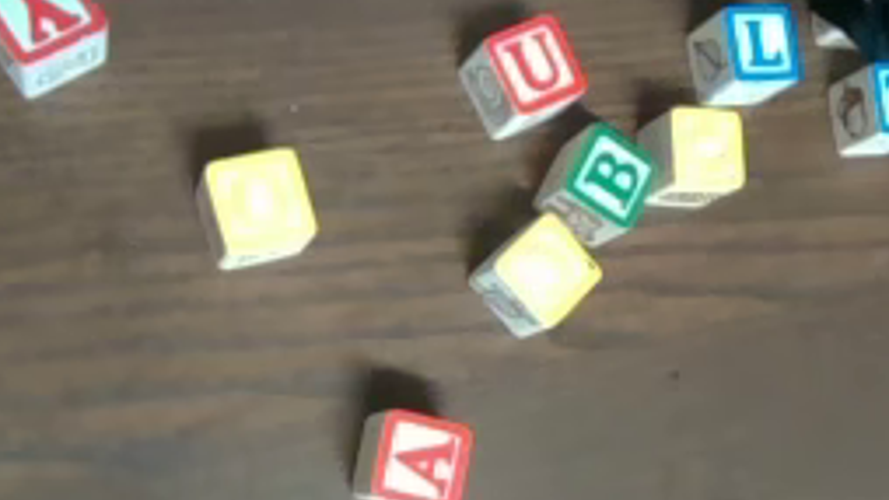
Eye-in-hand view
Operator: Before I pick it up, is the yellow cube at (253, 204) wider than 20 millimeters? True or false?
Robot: True.
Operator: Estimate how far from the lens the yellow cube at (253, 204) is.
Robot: ~359 millimeters.
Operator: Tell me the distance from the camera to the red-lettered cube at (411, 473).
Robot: ~373 millimeters.
